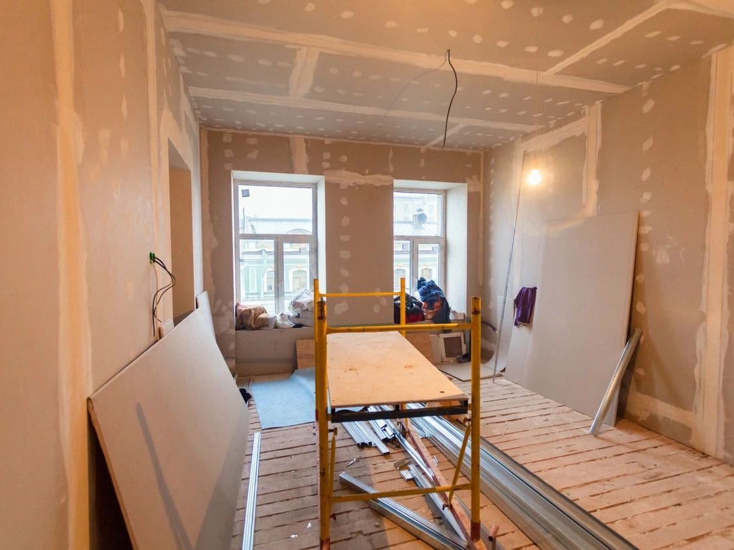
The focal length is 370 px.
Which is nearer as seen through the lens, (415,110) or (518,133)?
(415,110)

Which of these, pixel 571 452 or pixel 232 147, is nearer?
pixel 571 452

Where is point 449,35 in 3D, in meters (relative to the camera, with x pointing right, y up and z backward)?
(0.50, 1.43, -2.19)

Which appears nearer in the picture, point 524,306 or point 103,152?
point 103,152

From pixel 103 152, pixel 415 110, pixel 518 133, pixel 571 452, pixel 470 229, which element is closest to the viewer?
pixel 103 152

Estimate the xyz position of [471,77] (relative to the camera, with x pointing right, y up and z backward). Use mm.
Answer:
(767, 1454, -2700)

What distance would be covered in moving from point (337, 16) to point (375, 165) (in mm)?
2384

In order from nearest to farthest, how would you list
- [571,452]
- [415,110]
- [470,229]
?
[571,452] < [415,110] < [470,229]

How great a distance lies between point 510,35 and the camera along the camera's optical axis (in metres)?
2.18

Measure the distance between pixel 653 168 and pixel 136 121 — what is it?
132 inches

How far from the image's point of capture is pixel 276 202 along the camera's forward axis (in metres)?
4.56

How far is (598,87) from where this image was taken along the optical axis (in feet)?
9.35

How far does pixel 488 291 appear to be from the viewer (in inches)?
186

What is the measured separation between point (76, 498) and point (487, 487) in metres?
1.95

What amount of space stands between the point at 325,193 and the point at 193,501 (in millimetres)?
3269

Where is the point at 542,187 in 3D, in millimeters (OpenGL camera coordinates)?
(1813, 904, -3766)

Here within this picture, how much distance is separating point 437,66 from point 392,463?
2713mm

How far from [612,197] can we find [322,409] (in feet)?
9.78

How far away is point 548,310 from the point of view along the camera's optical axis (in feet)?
11.6

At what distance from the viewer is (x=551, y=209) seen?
3.66 m

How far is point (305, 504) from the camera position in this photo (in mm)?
2056

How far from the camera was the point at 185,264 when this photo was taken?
3.07 meters

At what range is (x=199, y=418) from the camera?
1.95 metres
